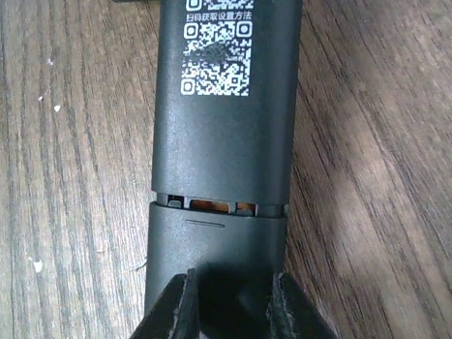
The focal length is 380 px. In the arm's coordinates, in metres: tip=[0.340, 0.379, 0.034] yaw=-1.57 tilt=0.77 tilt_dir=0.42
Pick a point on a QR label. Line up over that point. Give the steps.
QR label: at (218, 32)
Spot straight below the gripper: (249, 297)
Gap right in the picture ≈ -0.002 m
Gap up in the picture ≈ 0.065 m
Picture right, in the arm's axes = (cos(yaw), sin(yaw)) = (cos(-1.57), sin(-1.57)) = (0.001, -1.000)
Picture up, in the arm's axes = (-sin(yaw), cos(yaw)) = (1.000, 0.001)
Move = gap right · picture right + gap up · picture up = -0.002 · (0.001, -1.000) + 0.065 · (1.000, 0.001) = (0.065, 0.002) m
New position = tip + move = (0.340, 0.379) + (0.065, 0.002) = (0.405, 0.381) m
Distance to move = √(0.065² + 0.002²) = 0.065 m
Lined up before the move (within 0.02 m)? 0.065 ≥ 0.02, so no
